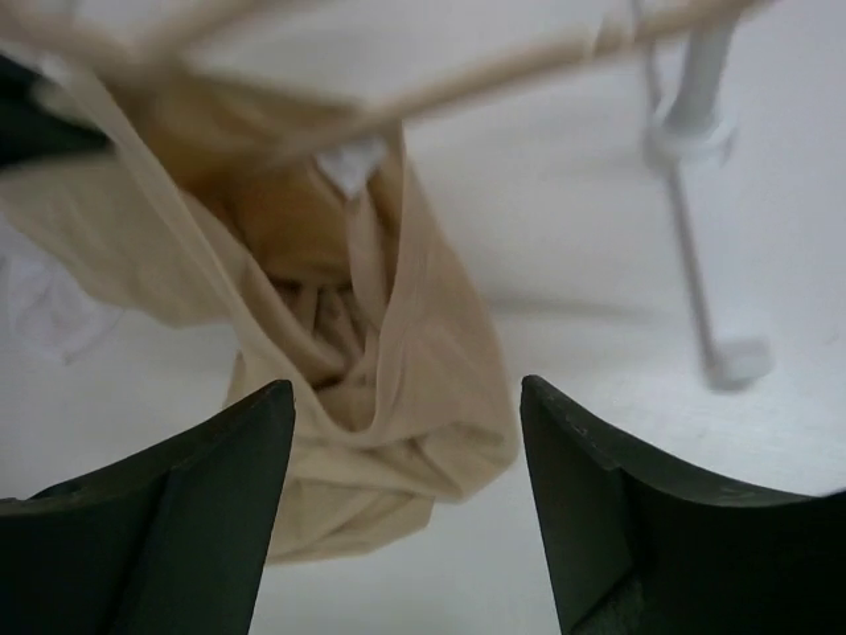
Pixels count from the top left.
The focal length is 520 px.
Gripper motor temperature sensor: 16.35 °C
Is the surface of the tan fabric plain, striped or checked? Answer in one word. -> Plain
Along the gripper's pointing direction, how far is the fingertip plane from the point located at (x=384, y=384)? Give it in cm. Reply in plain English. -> Roughly 8.6 cm ahead of the tips.
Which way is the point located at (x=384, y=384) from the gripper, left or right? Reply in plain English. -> That's left.
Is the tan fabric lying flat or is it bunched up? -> The tan fabric is bunched up in loose folds.
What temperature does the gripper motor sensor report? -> 16.35 °C
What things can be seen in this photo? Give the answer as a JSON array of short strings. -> ["tan cloth", "dark gripper fingers", "white rack with a bar and foot", "blurry beige rod", "white surface"]
